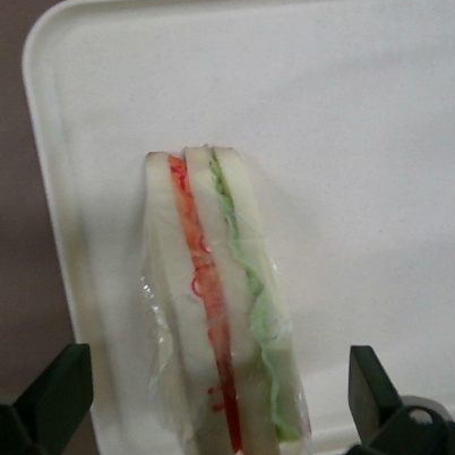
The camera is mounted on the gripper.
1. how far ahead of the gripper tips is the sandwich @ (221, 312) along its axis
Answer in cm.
1.1 cm
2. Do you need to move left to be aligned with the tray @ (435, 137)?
No
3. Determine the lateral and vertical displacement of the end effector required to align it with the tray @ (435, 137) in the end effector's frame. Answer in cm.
Right: 11.3 cm; up: 7.9 cm
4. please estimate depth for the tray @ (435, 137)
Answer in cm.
24.6 cm
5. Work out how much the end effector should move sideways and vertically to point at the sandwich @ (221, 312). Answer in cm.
Left: 0.2 cm; up: 1.1 cm
